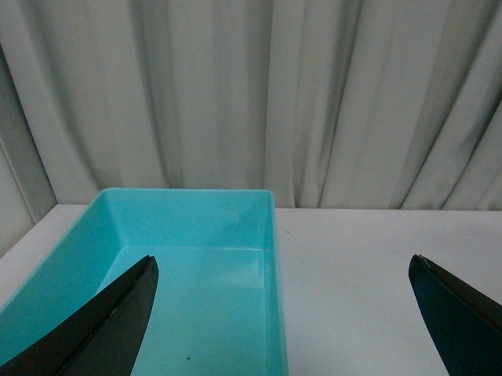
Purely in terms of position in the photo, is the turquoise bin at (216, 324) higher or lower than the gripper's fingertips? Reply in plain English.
In the photo, the turquoise bin at (216, 324) appears lower than the gripper's fingertips.

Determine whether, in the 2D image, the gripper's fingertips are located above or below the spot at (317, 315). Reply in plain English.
In the 2D image, the gripper's fingertips are above the spot at (317, 315).

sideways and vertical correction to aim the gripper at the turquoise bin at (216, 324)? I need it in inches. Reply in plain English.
1.9 in left and 9.8 in down to line up with the turquoise bin.

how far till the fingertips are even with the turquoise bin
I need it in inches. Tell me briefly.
The turquoise bin: 6.4 in.

